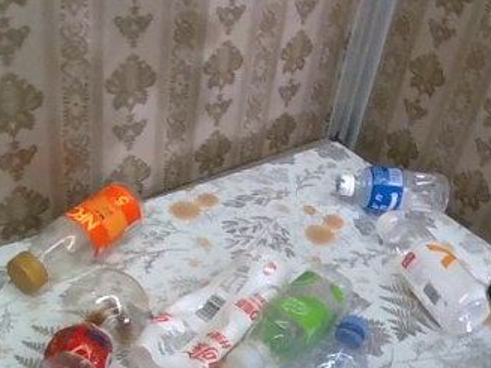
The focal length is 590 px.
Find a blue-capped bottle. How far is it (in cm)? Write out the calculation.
Pixel: (383, 187)
Opposite edges: (336, 188), (449, 190)
Span in pixels = sqrt((449 - 336)^2 + (190 - 188)^2) = 113 px
Real span: about 16.4 cm
Depth = focal length * real span / span in pixels = 590 * 16.4 / 113 = 85.6 cm
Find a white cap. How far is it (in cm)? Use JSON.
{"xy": [346, 182], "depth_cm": 82.9}
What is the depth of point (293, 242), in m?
0.763
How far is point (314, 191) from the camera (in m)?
0.872
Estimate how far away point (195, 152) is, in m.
0.836
